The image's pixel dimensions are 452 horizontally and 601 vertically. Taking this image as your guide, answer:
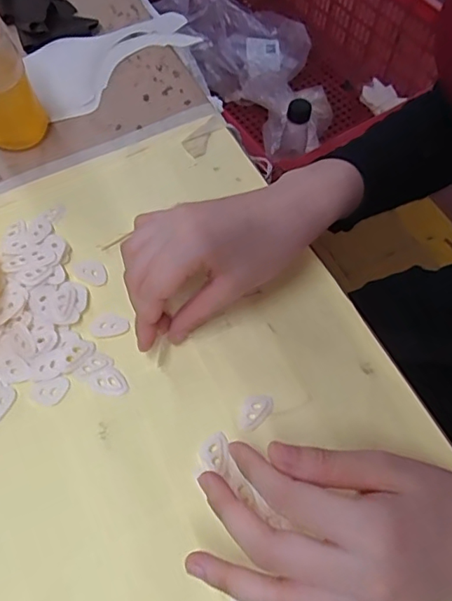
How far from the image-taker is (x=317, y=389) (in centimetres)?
33.5

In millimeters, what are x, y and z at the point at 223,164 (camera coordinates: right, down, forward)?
(-2, -109, 411)

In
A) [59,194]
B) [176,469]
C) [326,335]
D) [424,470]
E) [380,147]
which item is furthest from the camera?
[380,147]

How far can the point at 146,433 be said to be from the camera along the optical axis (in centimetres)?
32.3

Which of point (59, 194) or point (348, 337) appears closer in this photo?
point (348, 337)

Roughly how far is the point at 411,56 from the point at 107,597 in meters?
0.899

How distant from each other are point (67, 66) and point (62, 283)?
8.94 inches

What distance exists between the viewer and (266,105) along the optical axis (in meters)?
0.864

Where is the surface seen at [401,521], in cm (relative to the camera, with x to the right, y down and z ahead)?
(7.5, 9.5, 23.7)

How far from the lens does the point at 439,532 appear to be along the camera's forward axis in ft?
0.794

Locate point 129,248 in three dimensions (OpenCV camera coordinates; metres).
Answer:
(-0.061, -0.033, 0.330)

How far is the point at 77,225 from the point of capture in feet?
1.255

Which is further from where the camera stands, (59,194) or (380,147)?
(380,147)

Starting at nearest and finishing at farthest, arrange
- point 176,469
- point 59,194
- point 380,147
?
point 176,469 → point 59,194 → point 380,147

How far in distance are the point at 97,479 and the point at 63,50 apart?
37.7cm

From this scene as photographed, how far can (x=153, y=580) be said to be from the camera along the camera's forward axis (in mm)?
291

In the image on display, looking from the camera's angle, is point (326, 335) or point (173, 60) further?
point (173, 60)

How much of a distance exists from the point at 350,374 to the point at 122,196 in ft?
0.698

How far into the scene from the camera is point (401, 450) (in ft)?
1.035

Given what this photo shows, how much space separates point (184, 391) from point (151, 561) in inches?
3.76

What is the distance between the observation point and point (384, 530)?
0.763 ft

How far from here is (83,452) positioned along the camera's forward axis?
0.317 meters
